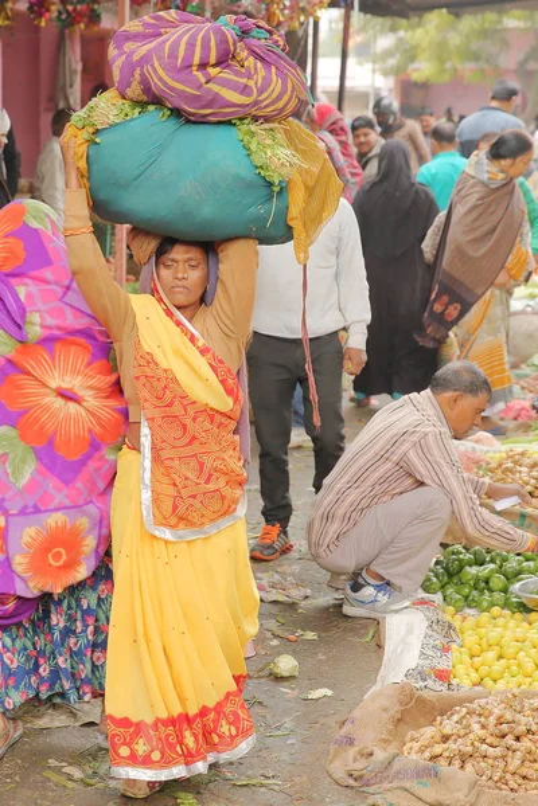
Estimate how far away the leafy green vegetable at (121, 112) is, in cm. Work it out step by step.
Opposite edges: (83, 136), (169, 109)
True size: about 27.4 cm
Apparent size = sqrt((169 - 83)^2 + (136 - 109)^2) = 90 px
Focal length: about 1210 px
Distance = focal length * true size / apparent size = 1210 * 27.4 / 90 = 368.4 cm
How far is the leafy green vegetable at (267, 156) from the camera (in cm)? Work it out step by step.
Opposite edges: (246, 119), (284, 184)
True size: about 23.0 cm
Apparent size = sqrt((284 - 246)^2 + (184 - 119)^2) = 75 px
Distance = focal length * true size / apparent size = 1210 * 23.0 / 75 = 371.1 cm
